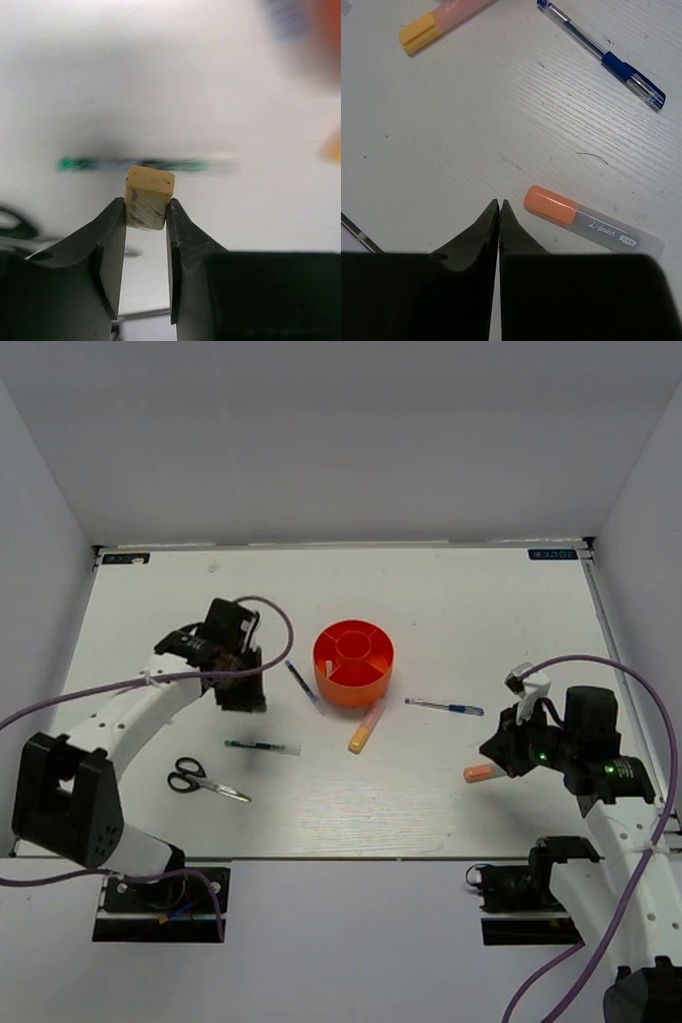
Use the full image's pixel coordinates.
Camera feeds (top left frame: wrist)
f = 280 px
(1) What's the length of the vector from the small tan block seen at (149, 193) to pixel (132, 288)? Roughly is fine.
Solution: 22 cm
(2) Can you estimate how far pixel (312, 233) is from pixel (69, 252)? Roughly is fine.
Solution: 31 cm
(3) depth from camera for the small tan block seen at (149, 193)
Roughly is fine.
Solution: 13 cm
